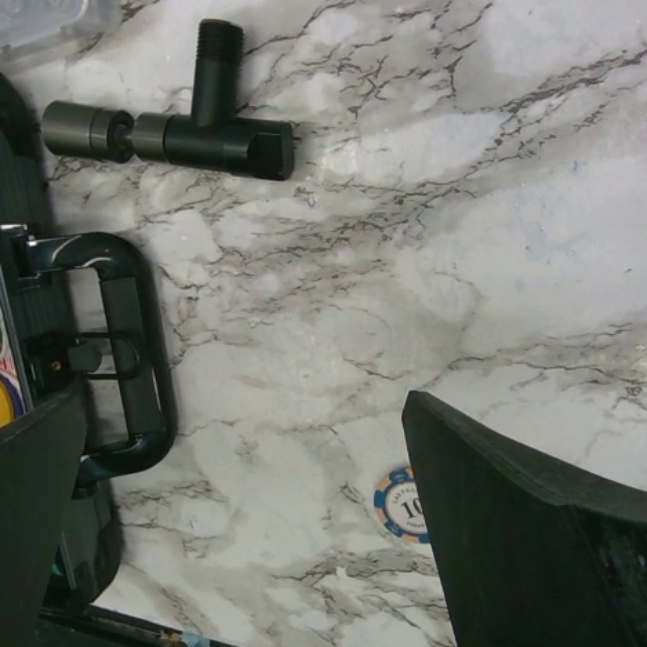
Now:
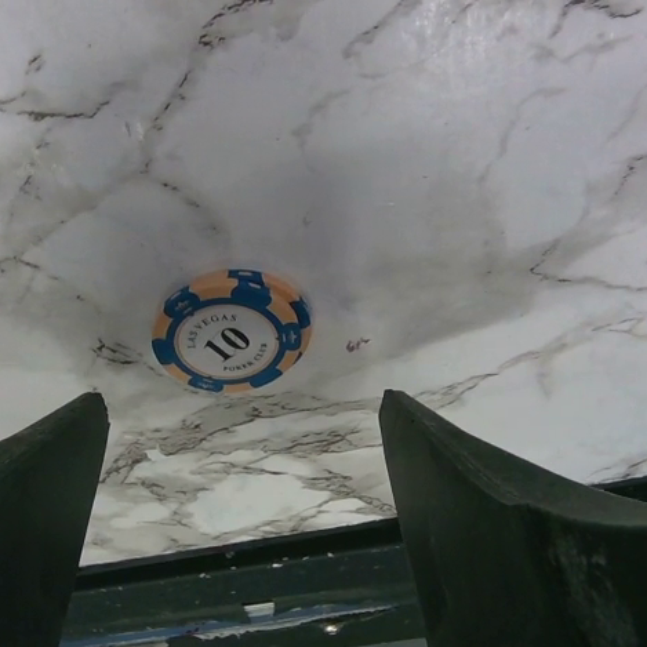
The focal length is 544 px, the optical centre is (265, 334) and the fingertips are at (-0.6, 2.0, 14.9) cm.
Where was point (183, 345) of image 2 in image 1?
[390, 499]
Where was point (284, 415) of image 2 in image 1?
[431, 576]
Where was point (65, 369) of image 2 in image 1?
[320, 492]
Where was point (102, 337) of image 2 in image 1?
[348, 481]
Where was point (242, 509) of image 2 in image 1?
out of view
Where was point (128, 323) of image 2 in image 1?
[365, 478]
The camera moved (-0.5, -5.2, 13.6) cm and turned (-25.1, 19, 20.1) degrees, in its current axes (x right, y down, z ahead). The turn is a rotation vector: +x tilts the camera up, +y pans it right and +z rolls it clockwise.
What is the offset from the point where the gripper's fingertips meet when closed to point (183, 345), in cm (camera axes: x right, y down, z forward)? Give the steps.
Match in image 1: (390, 499)
Lens distortion: small
Without the rotation = (390, 499) rotated by (25.1, -19, -20.1) degrees = (213, 238)
Parallax in y = 238 - 345 = -107 px
Pixels from centre = 238 - 334 = -96 px
Depth = (focal length · move down - pixels from centre · move ahead) / parallax = (544 · (-5.2) - (-96) · 13.6) / (-107) = (-2828.8 - (-1305.6)) / (-107) = -1523.2 / (-107) = 14.2 cm
Right of the camera = (x - centre x) · depth / focal length = (183 - 265) · 14.2 / 544 = -2.1 cm
Down from the camera = (y - centre y) · depth / focal length = (345 - 334) · 14.2 / 544 = 0.3 cm
Offset = (right, down, depth) - fingertips = (-2.1, 0.3, 14.2) - (-0.6, 2.0, 14.9) = (-1.5, -1.7, -0.7) cm
Is that point where the fingertips would close? maybe
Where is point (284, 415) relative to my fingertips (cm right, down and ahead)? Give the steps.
Match in image 1: (431, 576)
Lens distortion: small
Without the rotation = (431, 576) rotated by (25.1, -19, -20.1) degrees = (266, 288)
Parallax in y = 288 - 415 = -127 px
Pixels from centre = 288 - 334 = -46 px
Depth = (focal length · move down - pixels from centre · move ahead) / parallax = (544 · (-5.2) - (-46) · 13.6) / (-127) = (-2828.8 - (-625.6)) / (-127) = -2203.2 / (-127) = 17.3 cm
Right of the camera = (x - centre x) · depth / focal length = (284 - 265) · 17.3 / 544 = 0.6 cm
Down from the camera = (y - centre y) · depth / focal length = (415 - 334) · 17.3 / 544 = 2.6 cm
Offset = (right, down, depth) - fingertips = (0.6, 2.6, 17.3) - (-0.6, 2.0, 14.9) = (1.2, 0.6, 2.4) cm
Is that point where the fingertips would close? no
